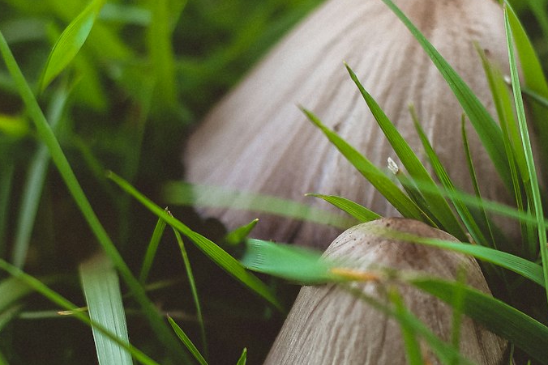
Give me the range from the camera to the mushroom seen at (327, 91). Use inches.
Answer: About 7.1 in.
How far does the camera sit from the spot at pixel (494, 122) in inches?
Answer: 6.8 in.
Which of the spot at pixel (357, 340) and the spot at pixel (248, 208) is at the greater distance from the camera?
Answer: The spot at pixel (248, 208) is further.
